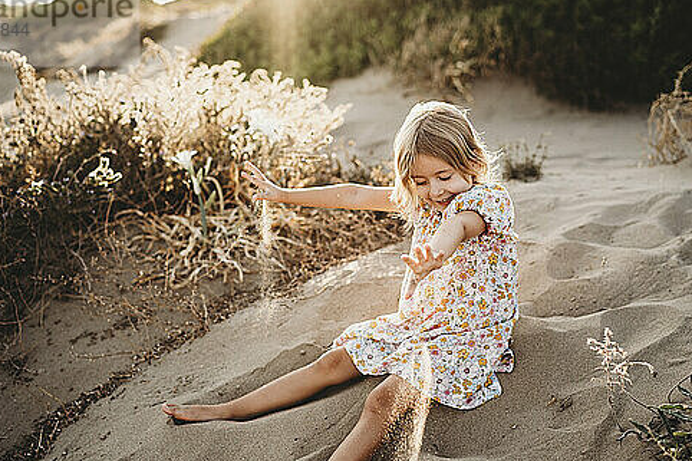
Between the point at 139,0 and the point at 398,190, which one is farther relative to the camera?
the point at 139,0

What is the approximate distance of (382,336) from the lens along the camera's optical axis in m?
2.54

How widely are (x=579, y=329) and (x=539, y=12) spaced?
5574 millimetres

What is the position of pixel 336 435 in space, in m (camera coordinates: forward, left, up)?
(2.43, 0.04, -0.78)

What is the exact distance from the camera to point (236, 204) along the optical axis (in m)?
4.28

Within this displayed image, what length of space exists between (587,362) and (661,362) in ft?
0.87

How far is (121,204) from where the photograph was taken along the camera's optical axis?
4178mm

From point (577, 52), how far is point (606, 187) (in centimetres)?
304

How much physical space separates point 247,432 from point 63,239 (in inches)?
76.4

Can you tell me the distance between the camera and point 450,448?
225cm

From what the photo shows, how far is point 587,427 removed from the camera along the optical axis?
216cm

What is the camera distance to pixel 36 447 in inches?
113

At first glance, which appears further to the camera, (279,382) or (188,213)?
(188,213)

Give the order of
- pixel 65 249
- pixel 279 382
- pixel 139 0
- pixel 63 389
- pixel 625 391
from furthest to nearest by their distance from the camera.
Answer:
pixel 139 0, pixel 65 249, pixel 63 389, pixel 279 382, pixel 625 391

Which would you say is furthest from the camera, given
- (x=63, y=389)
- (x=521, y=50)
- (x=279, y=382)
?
(x=521, y=50)

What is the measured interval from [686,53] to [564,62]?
1168mm

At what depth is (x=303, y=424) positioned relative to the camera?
2.51 m

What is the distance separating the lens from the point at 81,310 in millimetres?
3607

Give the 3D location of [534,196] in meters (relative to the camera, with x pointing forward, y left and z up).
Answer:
(4.38, -1.28, 0.23)

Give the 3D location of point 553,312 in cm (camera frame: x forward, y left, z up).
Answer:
(298, -96, -38)

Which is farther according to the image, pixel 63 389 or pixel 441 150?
pixel 63 389

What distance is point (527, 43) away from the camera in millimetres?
7257

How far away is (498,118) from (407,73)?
1290 mm
